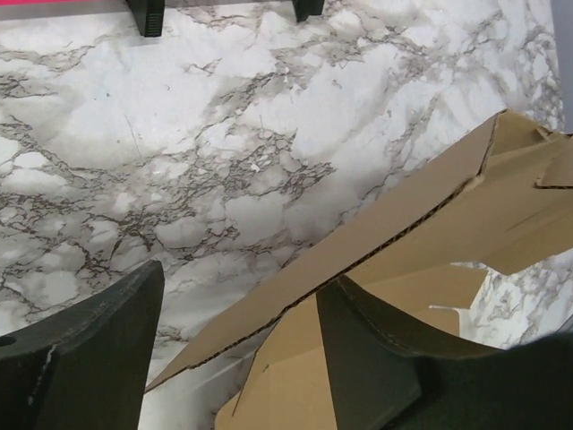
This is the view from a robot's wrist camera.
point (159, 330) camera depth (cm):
27.5
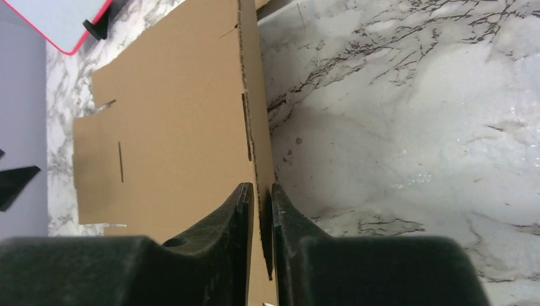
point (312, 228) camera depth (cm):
8.5
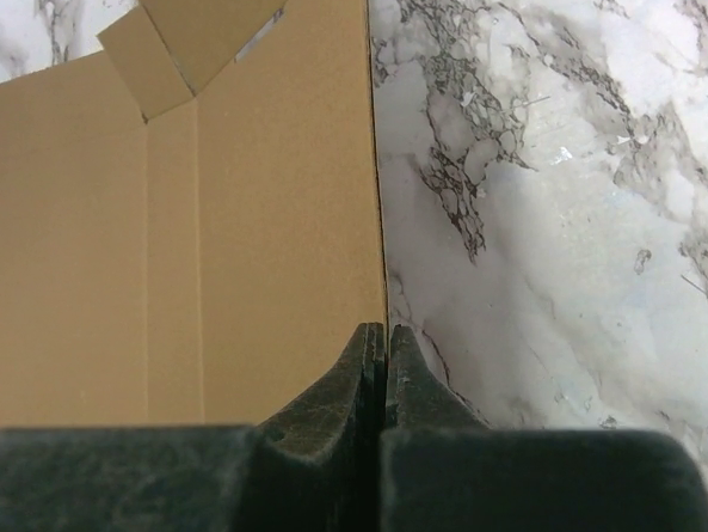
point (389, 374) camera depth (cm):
10.3
